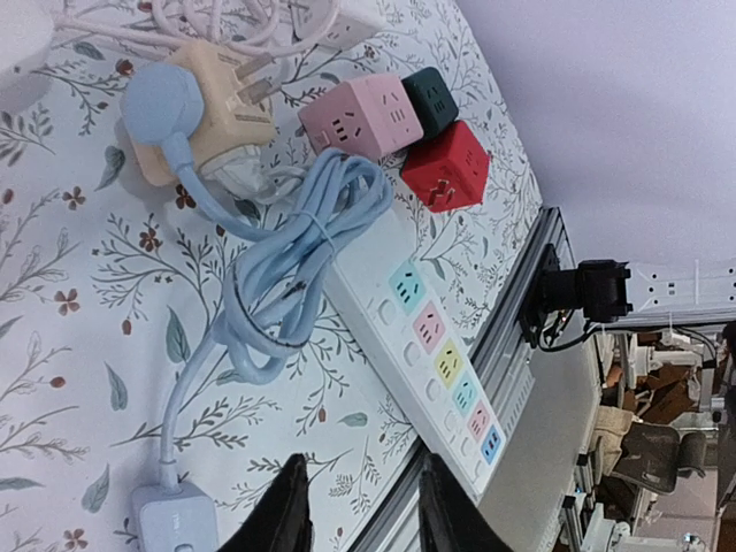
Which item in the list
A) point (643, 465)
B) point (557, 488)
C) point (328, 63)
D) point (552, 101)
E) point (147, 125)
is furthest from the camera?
point (643, 465)

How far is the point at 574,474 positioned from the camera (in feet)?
2.328

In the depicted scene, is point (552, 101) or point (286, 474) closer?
point (286, 474)

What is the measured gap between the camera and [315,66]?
11.68 inches

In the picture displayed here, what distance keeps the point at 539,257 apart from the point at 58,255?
1.994 feet

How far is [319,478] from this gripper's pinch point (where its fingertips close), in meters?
0.197

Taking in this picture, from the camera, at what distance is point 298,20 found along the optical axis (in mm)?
287

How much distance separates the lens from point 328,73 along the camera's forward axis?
1.005ft

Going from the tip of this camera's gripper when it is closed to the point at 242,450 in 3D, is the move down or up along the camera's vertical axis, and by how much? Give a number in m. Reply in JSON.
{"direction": "down", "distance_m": 0.060}

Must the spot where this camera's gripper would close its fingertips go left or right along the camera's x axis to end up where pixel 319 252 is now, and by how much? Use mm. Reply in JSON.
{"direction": "left", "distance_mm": 22}

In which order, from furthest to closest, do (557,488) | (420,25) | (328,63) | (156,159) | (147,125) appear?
1. (557,488)
2. (420,25)
3. (328,63)
4. (156,159)
5. (147,125)

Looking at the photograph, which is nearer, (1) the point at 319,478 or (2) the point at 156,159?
(2) the point at 156,159

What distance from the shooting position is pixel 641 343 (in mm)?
1191

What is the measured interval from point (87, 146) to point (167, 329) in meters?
0.113

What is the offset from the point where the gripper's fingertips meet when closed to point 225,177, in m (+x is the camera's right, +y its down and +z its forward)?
(-0.067, -0.098, 0.086)

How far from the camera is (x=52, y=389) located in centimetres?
14.9

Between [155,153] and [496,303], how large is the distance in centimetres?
41.3

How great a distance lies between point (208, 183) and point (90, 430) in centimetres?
16.0

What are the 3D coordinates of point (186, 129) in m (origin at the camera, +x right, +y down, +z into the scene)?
(-0.074, -0.059, 0.145)

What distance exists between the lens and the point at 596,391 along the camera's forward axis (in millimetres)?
849

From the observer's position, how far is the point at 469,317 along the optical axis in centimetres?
41.8

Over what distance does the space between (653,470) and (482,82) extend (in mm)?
1919

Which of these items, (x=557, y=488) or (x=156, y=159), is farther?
(x=557, y=488)

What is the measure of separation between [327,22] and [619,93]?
0.525m

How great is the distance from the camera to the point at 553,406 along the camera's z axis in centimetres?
60.2

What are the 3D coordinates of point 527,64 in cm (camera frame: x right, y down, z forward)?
(27.3, -34.5, 55.8)

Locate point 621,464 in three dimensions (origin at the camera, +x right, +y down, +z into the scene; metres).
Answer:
(1.202, 0.904, 1.411)
